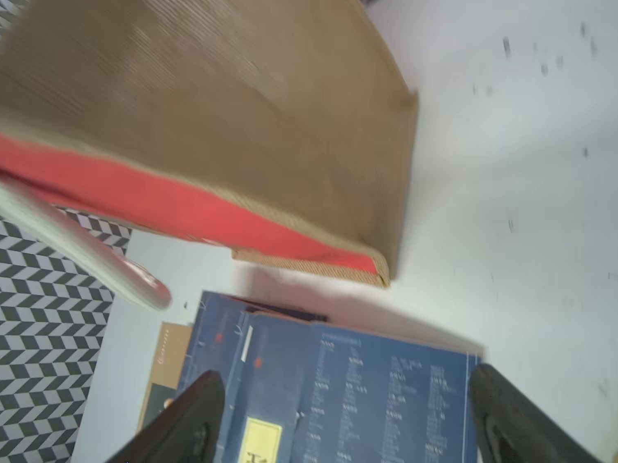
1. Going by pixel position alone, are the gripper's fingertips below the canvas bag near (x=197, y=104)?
Yes.
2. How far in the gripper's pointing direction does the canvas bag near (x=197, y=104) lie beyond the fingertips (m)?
The axial distance from the jaws to the canvas bag is 0.084 metres.
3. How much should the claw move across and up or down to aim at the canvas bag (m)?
Lining the jaws up with the canvas bag requires a translation of 0.062 metres to the left and 0.076 metres up.
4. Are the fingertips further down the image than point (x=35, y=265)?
Yes.
